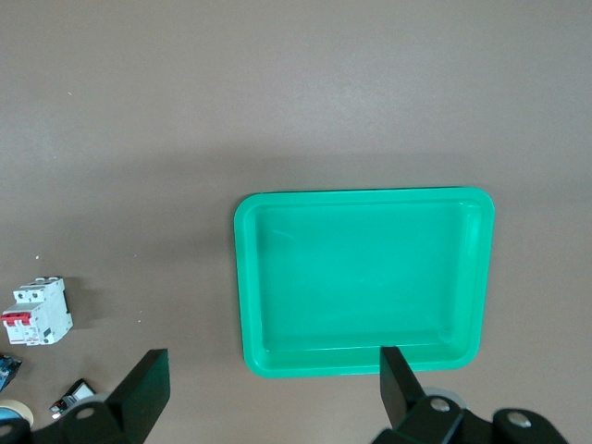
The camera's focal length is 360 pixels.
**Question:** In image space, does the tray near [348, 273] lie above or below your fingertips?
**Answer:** Above.

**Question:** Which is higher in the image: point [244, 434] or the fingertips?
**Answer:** The fingertips.

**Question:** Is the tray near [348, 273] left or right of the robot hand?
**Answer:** Right.

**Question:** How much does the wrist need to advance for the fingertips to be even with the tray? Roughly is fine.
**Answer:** 33 centimeters.

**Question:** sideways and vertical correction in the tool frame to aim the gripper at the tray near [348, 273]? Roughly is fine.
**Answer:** Right: 8 centimeters, down: 5 centimeters.

